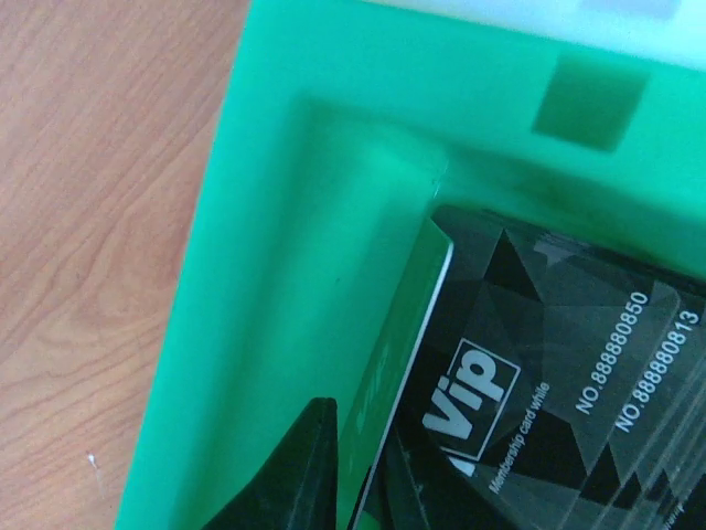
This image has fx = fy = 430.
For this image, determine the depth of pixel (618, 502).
Approximately 92 mm.

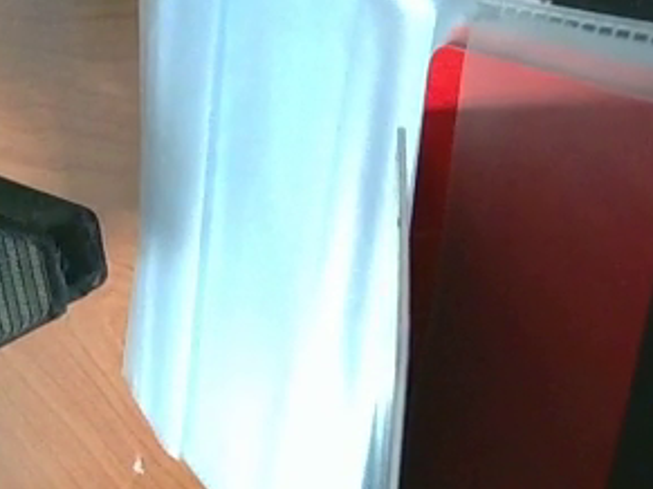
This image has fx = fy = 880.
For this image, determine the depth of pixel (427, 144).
Approximately 102 mm.

